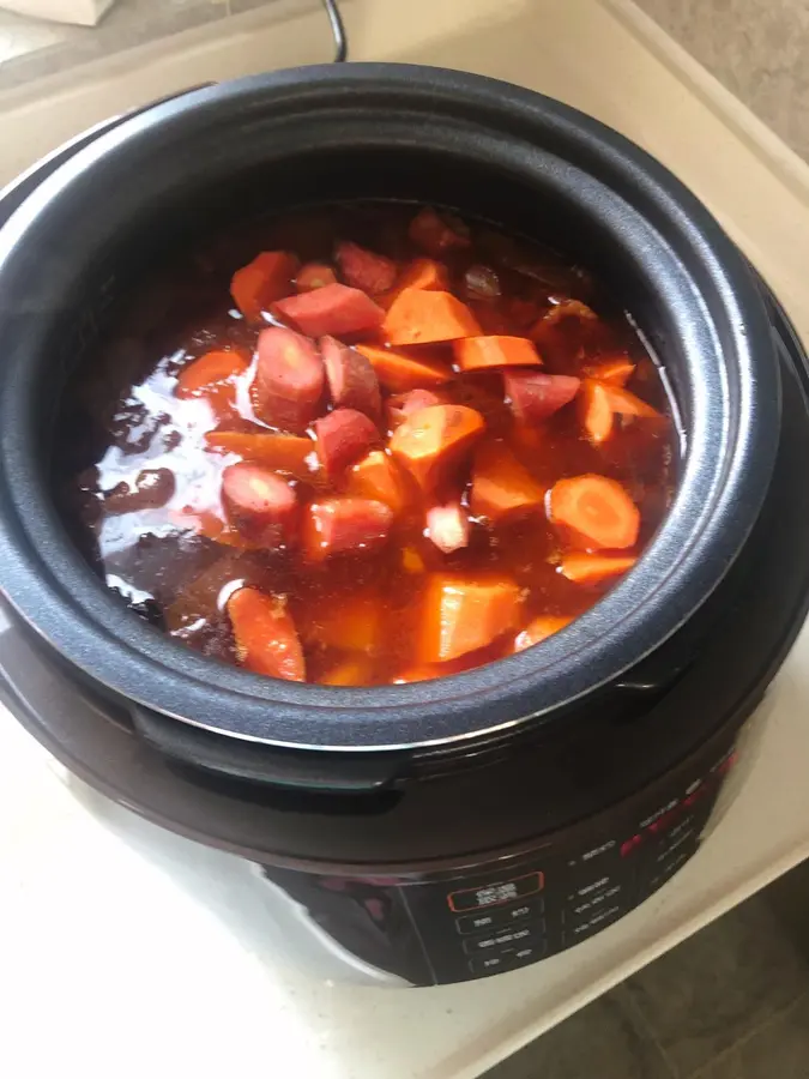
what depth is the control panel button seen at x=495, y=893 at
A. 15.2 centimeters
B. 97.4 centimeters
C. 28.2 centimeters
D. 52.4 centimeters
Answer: D. 52.4 centimeters
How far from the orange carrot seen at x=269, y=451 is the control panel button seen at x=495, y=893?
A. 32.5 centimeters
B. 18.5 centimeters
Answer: B. 18.5 centimeters
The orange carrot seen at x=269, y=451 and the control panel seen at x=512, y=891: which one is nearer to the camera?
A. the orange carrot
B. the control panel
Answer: B. the control panel
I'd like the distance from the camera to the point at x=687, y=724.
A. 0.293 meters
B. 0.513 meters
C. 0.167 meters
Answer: B. 0.513 meters
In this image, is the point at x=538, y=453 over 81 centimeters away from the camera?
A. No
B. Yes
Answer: A. No
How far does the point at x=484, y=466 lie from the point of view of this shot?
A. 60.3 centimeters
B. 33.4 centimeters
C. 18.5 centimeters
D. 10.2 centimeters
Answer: A. 60.3 centimeters
